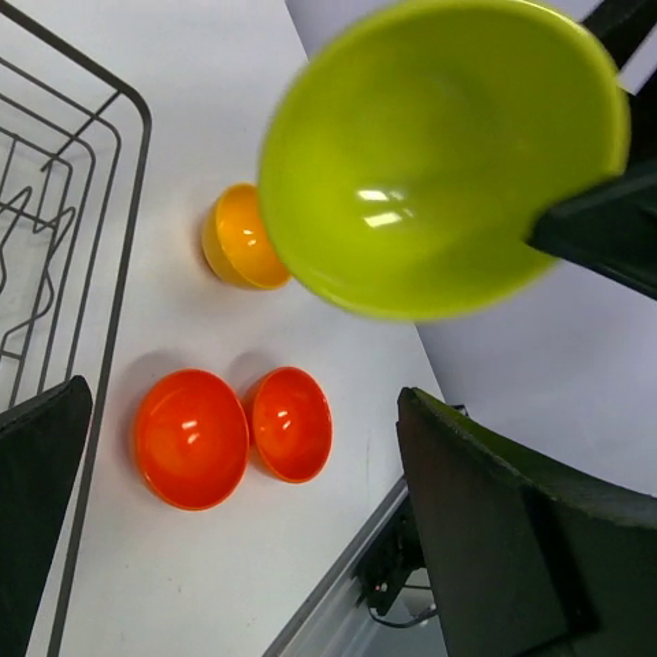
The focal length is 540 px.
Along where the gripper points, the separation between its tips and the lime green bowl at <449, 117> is 8.8 centimetres.
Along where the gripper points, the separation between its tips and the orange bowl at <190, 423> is 15.6 centimetres.
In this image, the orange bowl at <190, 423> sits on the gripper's left.
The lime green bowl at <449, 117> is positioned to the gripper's right.
